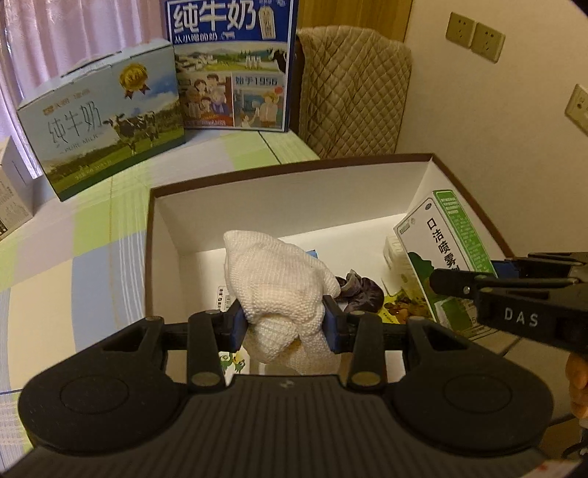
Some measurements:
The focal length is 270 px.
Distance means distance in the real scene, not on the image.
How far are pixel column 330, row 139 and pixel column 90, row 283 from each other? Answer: 24.7 inches
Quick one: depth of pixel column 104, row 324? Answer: 10.3 inches
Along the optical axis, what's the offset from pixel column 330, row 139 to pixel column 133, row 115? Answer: -12.3 inches
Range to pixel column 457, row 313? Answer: 6.5 inches
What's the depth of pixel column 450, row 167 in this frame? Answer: 27.7 inches
